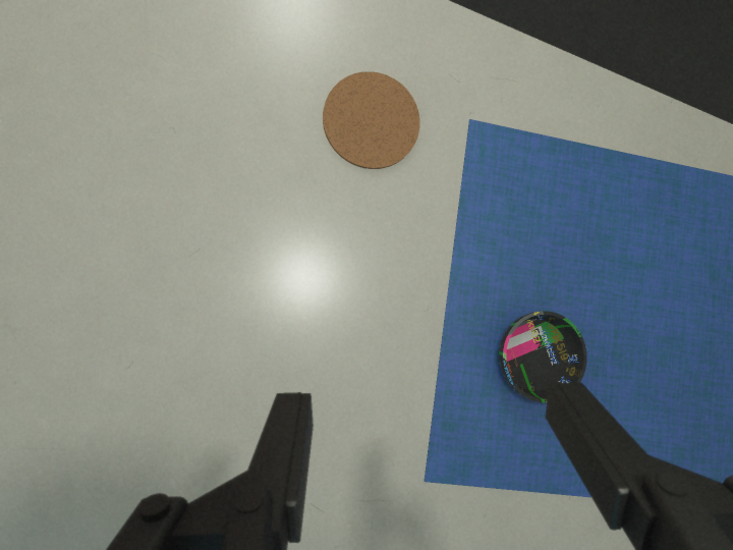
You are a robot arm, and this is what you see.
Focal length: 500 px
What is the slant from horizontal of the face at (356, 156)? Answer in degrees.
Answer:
About 0°.
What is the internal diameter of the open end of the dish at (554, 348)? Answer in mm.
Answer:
About 72 millimeters.
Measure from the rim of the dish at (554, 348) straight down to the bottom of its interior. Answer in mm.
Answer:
About 17 millimeters.
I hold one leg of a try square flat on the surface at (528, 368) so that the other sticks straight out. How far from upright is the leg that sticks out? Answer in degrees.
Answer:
About 0°.
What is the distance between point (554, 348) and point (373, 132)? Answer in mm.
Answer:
About 251 millimeters.
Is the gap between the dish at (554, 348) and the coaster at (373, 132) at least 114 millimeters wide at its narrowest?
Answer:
Yep.
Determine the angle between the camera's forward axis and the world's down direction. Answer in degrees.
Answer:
About 11°.
